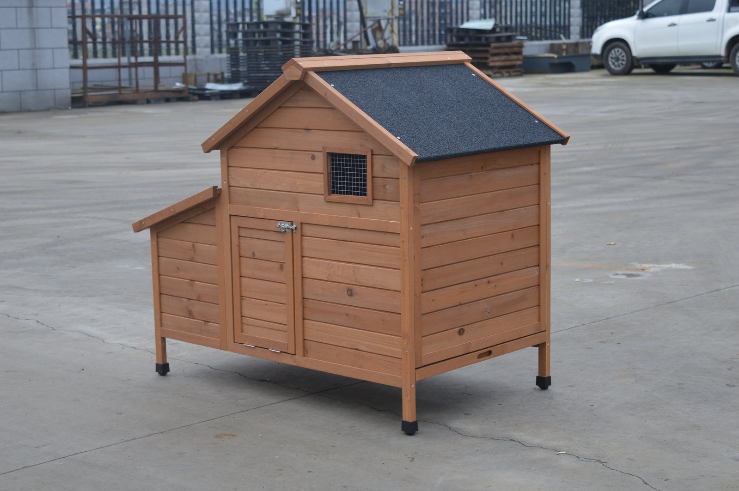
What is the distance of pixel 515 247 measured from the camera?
18.0 ft

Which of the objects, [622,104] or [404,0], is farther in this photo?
[404,0]

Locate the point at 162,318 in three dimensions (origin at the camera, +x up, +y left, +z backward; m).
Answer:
(-0.44, 1.25, -6.10)

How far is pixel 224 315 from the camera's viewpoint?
575 cm

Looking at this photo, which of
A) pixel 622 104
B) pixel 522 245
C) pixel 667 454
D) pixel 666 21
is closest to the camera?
pixel 667 454

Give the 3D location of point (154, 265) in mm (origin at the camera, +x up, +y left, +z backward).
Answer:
(-124, 1305, -6117)

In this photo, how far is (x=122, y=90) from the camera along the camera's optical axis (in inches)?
1064

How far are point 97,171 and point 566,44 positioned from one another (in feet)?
77.1

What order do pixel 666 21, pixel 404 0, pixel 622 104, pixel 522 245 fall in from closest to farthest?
1. pixel 522 245
2. pixel 622 104
3. pixel 666 21
4. pixel 404 0

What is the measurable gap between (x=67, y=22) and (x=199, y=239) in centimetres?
2126

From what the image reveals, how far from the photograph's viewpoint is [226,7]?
32500 mm

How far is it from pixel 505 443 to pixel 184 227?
232 cm

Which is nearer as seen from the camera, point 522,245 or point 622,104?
point 522,245

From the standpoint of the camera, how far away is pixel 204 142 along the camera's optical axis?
561cm

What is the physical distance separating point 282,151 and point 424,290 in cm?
111

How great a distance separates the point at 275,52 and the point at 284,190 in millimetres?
23099

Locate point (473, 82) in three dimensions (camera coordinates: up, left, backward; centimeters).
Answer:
(91, -58, -563)

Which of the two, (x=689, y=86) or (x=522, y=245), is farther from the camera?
(x=689, y=86)

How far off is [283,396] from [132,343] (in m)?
1.54

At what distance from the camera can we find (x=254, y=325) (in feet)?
18.4

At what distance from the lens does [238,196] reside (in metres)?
5.61

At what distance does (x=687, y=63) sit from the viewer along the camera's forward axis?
28391 millimetres

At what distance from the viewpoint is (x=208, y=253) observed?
5.82 meters
